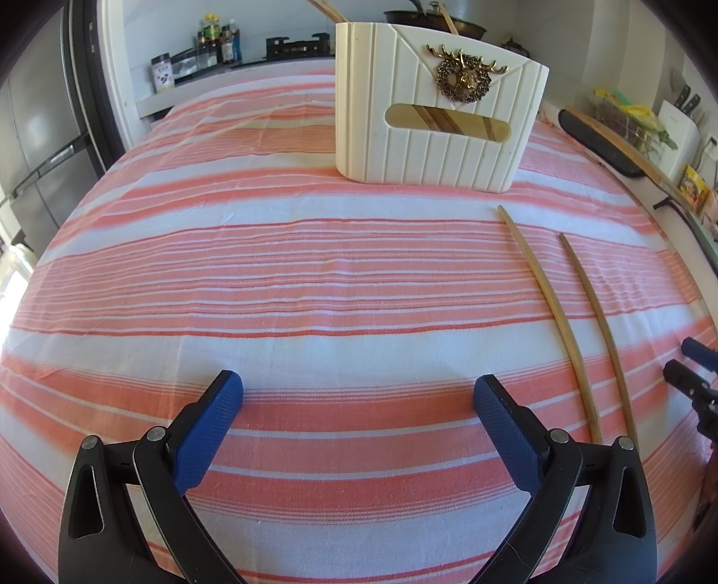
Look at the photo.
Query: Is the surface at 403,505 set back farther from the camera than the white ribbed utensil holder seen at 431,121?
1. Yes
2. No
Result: 2
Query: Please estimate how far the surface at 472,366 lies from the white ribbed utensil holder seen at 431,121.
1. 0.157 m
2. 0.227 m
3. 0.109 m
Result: 1
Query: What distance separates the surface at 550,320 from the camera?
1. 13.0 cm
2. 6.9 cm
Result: 1
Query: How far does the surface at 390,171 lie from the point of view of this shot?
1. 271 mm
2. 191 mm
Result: 2
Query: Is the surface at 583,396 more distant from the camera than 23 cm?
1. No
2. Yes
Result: 1
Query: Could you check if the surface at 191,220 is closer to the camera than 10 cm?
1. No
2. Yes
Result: 1
